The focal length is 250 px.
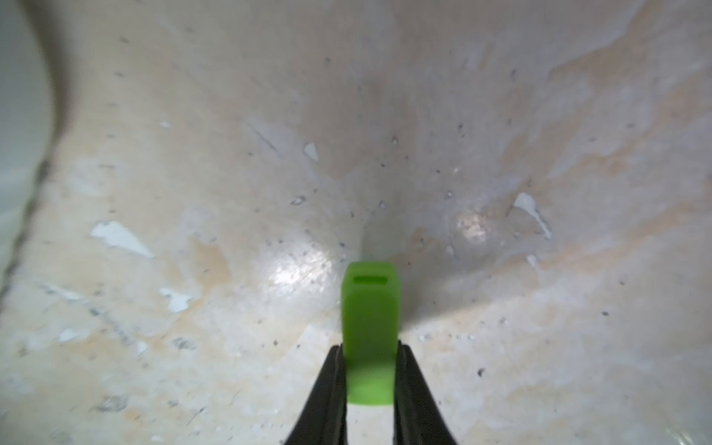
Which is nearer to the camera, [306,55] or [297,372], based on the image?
[306,55]

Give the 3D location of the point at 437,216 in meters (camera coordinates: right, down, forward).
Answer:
(0.026, -0.001, 0.086)

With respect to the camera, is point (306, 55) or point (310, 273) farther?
point (310, 273)

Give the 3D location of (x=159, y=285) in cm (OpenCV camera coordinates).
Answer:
(-8.1, 2.5, 10.0)

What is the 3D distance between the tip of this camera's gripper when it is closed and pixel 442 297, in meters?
0.039

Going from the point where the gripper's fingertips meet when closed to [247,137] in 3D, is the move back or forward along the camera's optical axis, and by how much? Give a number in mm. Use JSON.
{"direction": "back", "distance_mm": 18}

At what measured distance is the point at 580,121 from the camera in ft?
0.241

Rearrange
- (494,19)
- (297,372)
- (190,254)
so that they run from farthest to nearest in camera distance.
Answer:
1. (297,372)
2. (190,254)
3. (494,19)

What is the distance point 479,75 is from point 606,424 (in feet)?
0.577

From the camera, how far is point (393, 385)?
0.279 ft

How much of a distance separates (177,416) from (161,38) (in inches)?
6.54

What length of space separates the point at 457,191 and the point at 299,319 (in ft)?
0.259

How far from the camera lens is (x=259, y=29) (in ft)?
0.218

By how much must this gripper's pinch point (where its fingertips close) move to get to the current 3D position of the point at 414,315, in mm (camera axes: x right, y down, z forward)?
(22, -13, 8)

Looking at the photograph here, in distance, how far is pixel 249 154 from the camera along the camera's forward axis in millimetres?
79

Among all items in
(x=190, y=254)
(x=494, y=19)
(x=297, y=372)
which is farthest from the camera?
(x=297, y=372)

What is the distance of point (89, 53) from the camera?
69 millimetres

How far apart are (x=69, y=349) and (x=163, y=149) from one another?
0.112 meters

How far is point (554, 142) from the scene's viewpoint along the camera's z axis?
0.076m

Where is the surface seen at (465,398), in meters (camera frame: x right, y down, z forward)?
(0.052, 0.083, 0.123)

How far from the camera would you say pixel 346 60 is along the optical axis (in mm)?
69

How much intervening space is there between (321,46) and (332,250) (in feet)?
0.196

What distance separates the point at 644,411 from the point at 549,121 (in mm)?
153

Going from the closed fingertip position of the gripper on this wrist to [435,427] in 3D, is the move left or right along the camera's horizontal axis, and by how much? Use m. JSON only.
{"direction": "right", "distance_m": 0.017}

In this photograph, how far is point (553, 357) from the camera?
0.111 m

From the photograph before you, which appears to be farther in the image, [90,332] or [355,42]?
[90,332]

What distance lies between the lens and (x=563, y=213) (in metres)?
0.084
